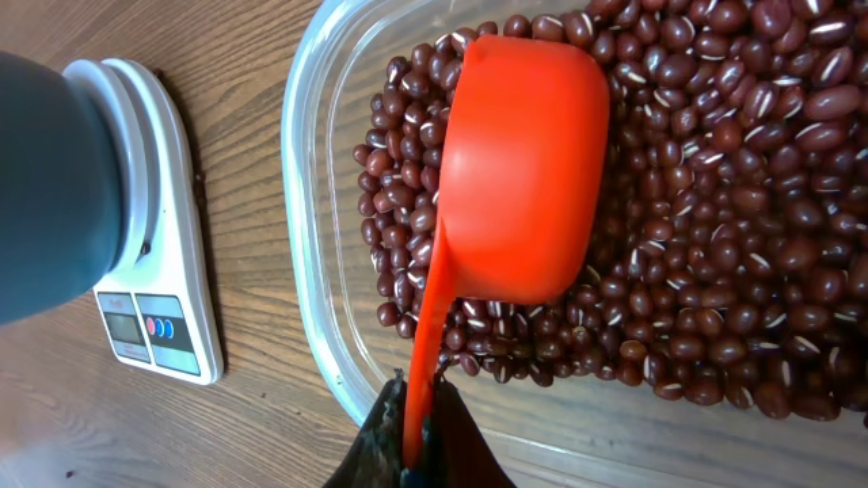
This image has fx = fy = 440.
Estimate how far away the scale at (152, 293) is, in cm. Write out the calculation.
Physical size ≈ 21.4 cm
Edge pixels: (115, 58), (166, 374)
Size in the image = sqrt((166 - 115)^2 + (374 - 58)^2) = 320 px
Depth = focal length * physical size / size in the image = 440 * 21.4 / 320 = 29.4 cm
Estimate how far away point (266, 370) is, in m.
0.264
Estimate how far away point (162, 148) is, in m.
0.262
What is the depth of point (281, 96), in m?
0.228
